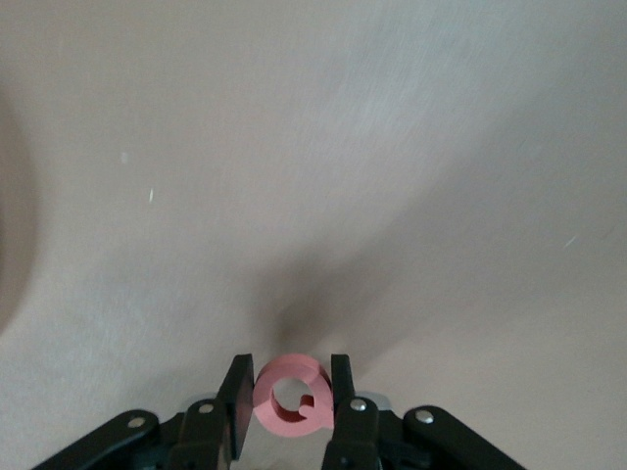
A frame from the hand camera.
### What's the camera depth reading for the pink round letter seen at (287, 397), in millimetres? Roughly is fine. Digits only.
180

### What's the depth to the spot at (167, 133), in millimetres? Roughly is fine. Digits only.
167

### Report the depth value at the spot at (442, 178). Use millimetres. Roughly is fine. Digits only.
171

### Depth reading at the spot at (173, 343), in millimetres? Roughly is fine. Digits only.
176

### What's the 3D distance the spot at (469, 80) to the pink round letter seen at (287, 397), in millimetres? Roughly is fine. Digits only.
168

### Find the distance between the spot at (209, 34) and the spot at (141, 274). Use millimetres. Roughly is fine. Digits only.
110

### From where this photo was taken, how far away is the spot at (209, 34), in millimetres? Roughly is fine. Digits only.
163

